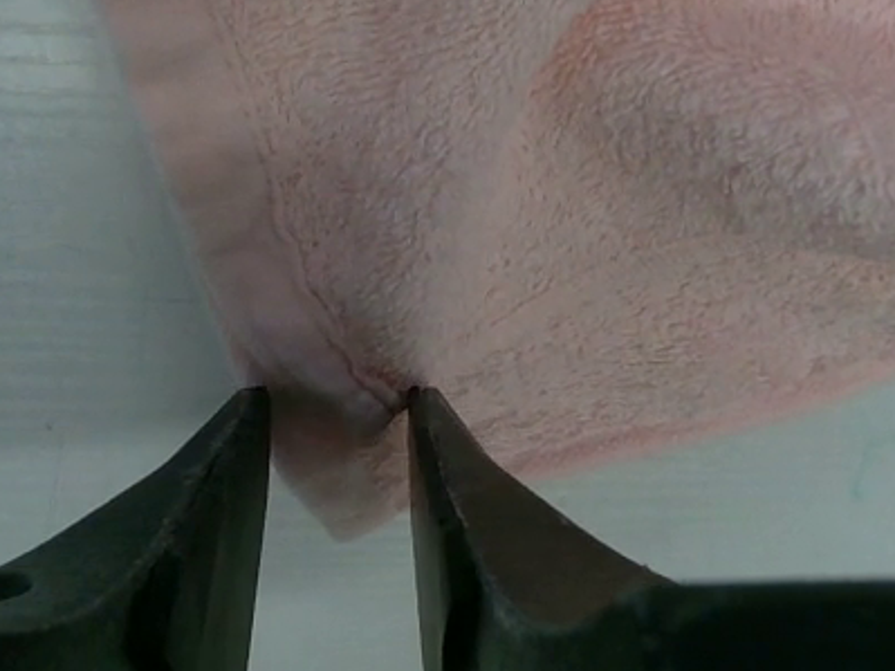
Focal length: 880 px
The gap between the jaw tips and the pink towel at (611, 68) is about 7 centimetres.
